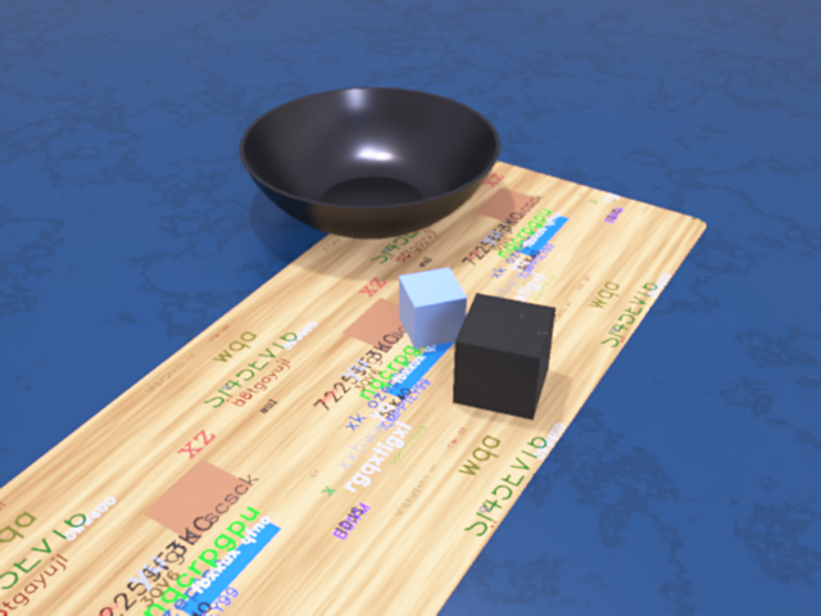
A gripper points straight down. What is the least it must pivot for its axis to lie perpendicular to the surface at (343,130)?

Approx. 51°.

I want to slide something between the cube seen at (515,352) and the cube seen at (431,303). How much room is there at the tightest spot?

Approx. 0.5 inches.

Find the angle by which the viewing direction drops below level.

Approx. 37°.

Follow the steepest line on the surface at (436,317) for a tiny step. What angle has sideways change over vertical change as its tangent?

Approx. 0°.

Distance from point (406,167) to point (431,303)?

Approx. 8.2 inches.

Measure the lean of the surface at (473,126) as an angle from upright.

Approx. 23°.

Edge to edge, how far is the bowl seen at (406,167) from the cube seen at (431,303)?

Approx. 1.9 inches.

